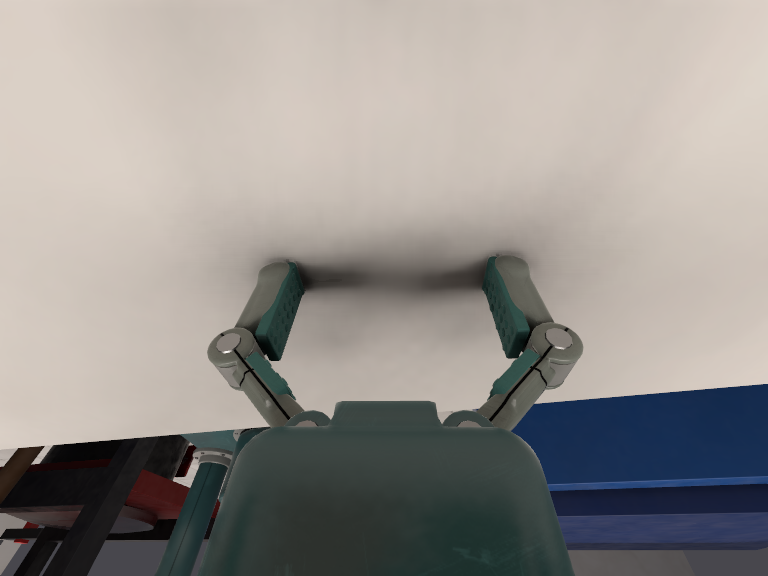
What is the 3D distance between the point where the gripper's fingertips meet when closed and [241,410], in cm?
15.9

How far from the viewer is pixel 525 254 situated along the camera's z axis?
0.367 ft

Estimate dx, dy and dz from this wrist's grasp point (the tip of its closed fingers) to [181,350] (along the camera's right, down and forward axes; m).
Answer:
(-0.107, 0.038, 0.040)

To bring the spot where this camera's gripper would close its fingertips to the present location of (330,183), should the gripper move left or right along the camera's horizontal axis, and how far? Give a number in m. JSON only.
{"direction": "left", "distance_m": 0.019}

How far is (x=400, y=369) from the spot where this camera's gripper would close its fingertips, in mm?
69

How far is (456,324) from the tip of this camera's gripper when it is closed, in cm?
4.2

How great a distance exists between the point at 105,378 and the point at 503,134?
0.239 m

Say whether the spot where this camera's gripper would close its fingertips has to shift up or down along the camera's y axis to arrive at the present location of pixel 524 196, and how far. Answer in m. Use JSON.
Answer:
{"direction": "up", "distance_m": 0.022}

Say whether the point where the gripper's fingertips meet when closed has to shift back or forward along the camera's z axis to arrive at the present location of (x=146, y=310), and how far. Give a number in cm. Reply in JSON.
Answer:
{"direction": "forward", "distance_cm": 1.9}

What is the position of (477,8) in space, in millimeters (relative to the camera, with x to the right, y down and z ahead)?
(20, -60, 66)

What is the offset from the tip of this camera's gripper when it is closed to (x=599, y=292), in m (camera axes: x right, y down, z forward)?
(0.083, 0.008, 0.004)

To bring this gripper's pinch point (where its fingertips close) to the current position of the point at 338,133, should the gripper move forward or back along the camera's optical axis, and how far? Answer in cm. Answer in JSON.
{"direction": "back", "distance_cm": 3.5}

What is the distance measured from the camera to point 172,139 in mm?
87

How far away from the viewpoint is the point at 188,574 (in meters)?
0.494

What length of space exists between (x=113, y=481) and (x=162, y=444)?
2.063ft

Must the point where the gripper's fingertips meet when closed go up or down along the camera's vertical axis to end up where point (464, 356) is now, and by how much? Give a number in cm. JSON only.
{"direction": "down", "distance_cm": 4.0}

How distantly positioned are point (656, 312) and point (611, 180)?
2.94 inches

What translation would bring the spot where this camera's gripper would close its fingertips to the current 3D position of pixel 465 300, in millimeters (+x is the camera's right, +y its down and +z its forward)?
(31, 11, 9)

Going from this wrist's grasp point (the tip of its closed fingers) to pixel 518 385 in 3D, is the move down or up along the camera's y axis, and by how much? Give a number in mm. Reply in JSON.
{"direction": "down", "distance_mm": 30}

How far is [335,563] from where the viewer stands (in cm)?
4.4
